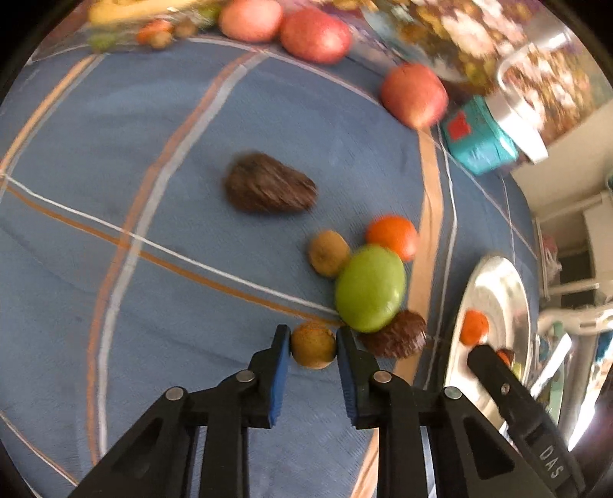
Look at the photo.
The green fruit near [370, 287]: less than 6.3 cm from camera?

nope

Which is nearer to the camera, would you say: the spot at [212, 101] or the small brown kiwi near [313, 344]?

The small brown kiwi near [313, 344] is closest.

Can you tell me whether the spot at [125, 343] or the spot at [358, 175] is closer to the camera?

The closer one is the spot at [125, 343].

